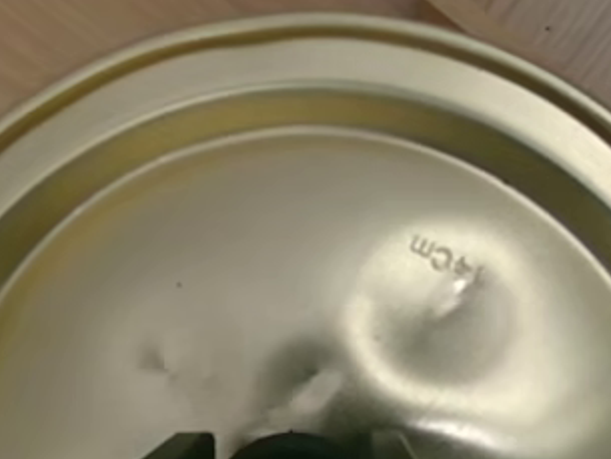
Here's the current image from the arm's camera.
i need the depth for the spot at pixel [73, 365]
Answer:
14.5 cm
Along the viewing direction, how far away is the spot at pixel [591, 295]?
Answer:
13.2 cm
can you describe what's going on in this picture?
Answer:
a round, shiny metal piece that looks like a pot lid fills most of the view, with a few dents in its surface. it's resting on a wooden-looking surface. dark parts of what is probably the gripper poke in at the bottom edge.
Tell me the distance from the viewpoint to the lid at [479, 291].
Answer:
13.5 cm
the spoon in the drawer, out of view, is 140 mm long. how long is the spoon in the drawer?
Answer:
the spoon in the drawer is 140 mm long.
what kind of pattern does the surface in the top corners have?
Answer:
it has a wood grain pattern.
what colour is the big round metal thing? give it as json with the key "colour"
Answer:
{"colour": "gold"}
